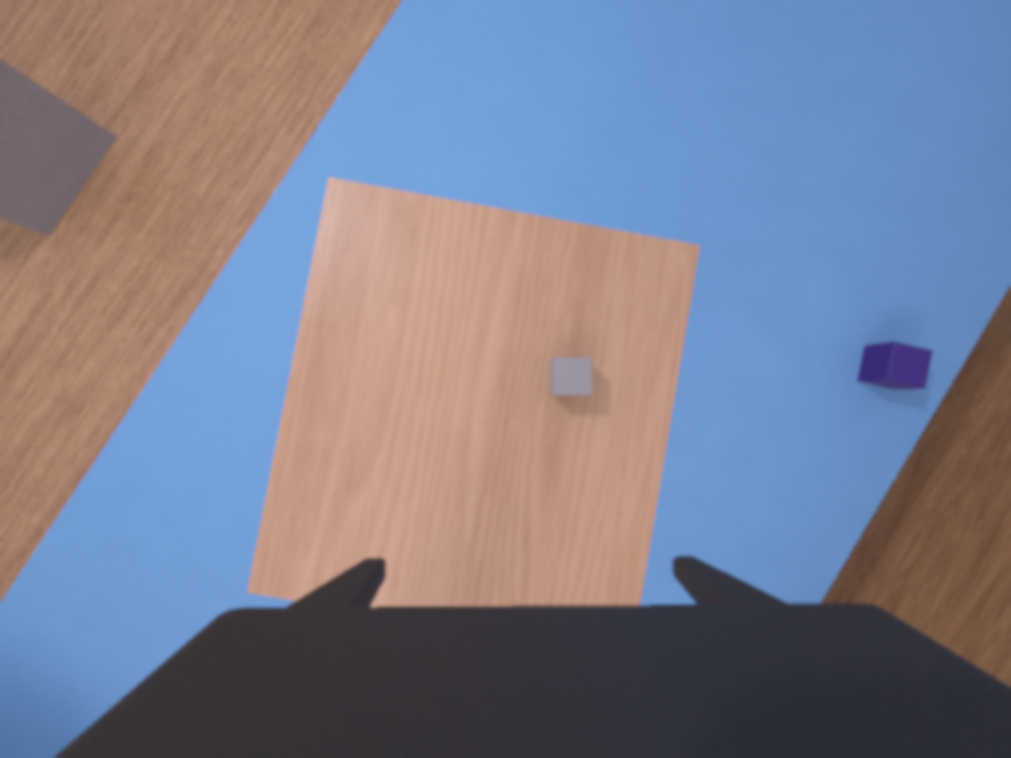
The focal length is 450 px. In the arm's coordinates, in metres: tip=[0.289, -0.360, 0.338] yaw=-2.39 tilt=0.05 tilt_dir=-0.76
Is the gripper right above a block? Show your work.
Block: pixel (571, 376)
Going straight down, the gripper lands at: (508, 445)
Offset right in the image ≈ 0.061 m
Offset up in the image ≈ 0.072 m
Image right, in the arm's axes = (cos(yaw), sin(yaw)) = (cos(-2.39), sin(-2.39)) = (-0.731, -0.683)
Image up, in the arm's axes = (-sin(yaw), cos(yaw)) = (0.683, -0.731)
Move = offset right * image right + offset up * image up = 0.061 * (-0.731, -0.683) + 0.072 * (0.683, -0.731) = (0.005, -0.094) m
Target = tip + move = (0.289, -0.360) + (0.005, -0.094) = (0.294, -0.454) m
Distance to move = sqrt(0.005^2 + (-0.094)^2) = 0.094 m
Lined up (within 0.02 m)? 0.094 >= 0.02, so no
